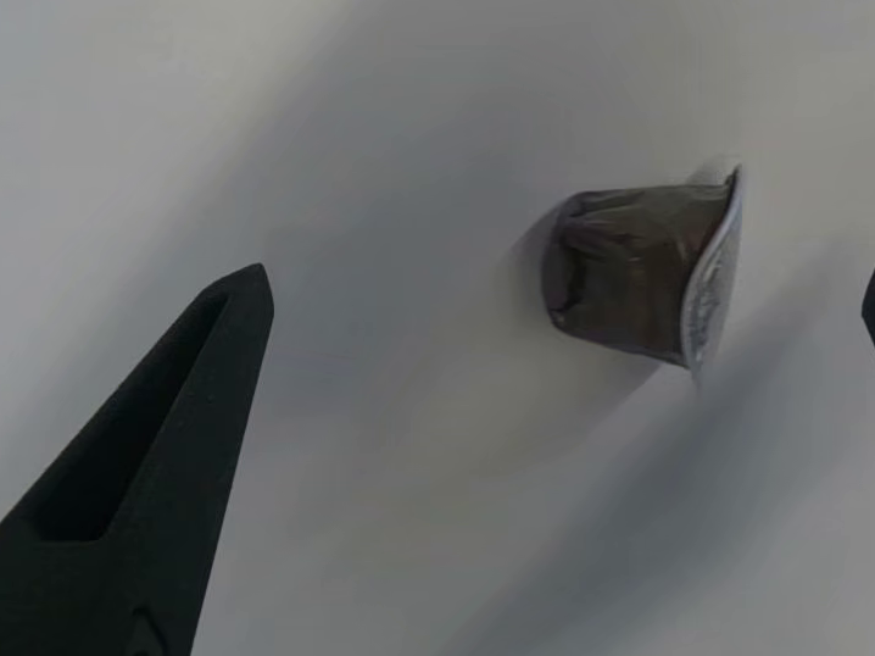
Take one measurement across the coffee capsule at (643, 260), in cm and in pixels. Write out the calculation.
True size ≈ 3.0 cm
Edges: (542, 245), (735, 274)
Size in the image = √((735 − 542)² + (274 − 245)²) = 195 px
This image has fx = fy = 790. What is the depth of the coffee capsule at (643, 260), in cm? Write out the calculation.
Distance = focal length × true size / size in the image = 790 × 3.0 / 195 = 12.2 cm
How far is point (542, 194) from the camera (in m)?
0.14
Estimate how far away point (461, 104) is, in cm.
12.8
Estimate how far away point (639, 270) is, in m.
0.11
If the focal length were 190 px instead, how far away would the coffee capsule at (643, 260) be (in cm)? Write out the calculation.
Distance = focal length × true size / size in the image = 190 × 3.0 / 195 = 2.9 cm
